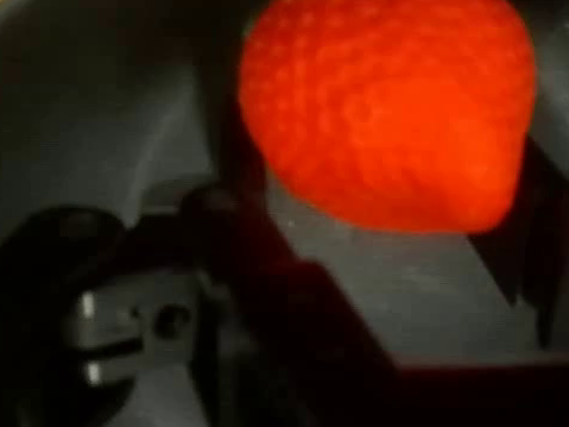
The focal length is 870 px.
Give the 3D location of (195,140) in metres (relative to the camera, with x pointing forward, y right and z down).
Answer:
(0.159, -0.016, -0.013)

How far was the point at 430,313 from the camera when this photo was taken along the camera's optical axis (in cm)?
18.6

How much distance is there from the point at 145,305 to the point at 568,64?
0.089 metres

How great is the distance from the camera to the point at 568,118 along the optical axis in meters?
0.162

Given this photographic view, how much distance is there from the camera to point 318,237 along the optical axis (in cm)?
17.4

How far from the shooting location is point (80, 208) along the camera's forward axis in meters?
0.125

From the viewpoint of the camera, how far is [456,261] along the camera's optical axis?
0.181m

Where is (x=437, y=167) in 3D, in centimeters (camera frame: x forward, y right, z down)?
(12.7, 2.2, -0.7)

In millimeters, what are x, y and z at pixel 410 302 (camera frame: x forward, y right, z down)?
(184, 26, 18)

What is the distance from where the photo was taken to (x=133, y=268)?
0.115m

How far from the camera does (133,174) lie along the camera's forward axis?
0.158 meters

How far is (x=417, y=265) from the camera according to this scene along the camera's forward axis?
7.12 inches

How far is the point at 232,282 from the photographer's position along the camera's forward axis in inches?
4.10
